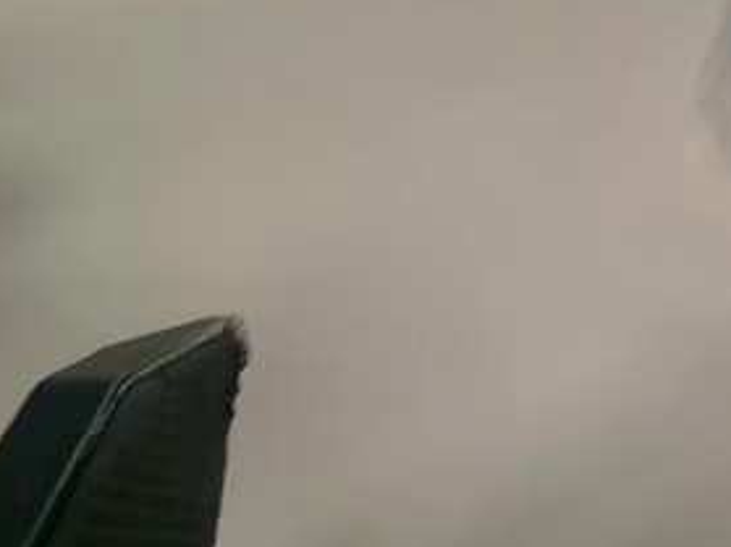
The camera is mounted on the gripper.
I need to know which is nearer the camera, the surface at (218, 357) or the surface at (106, 459). -> surface at (106, 459)
Please determine how far apart the surface at (19, 514) and the surface at (56, 506) are. Measure in cm. Leave out the unit. -> 0.2
The surface at (56, 506) closer than 10 cm to the lens? (yes/no) -> Yes
How far off is the surface at (19, 514) from whoever took this picture (cm)? Leave out the unit. -> 6.7
How far is it from the surface at (106, 459) over to the surface at (56, 454) (cm)? Leave out the unit. -> 0.3
Estimate the camera's range to the surface at (56, 454). Measure in cm. Leave out the unit. -> 7.1
From this vantage point, how far off is the surface at (140, 469) (cm)? Leave out the unit. -> 7.7
